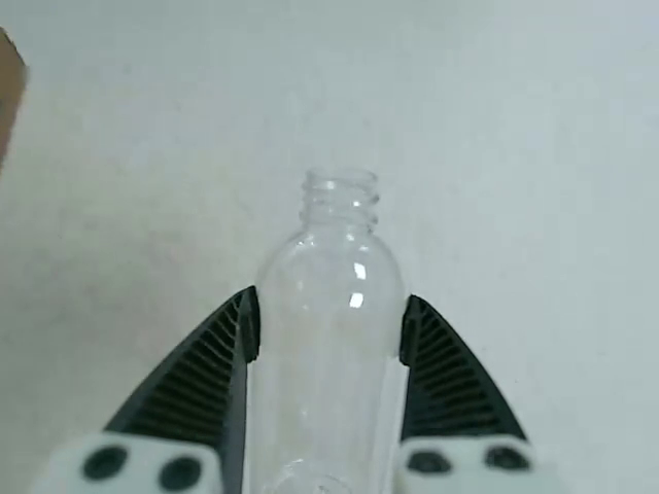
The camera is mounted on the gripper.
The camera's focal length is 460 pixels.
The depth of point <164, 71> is 35.1 centimetres.
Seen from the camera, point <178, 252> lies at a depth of 30.3 centimetres.
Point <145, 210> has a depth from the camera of 31.1 centimetres.
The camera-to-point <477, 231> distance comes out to 33.1 centimetres.
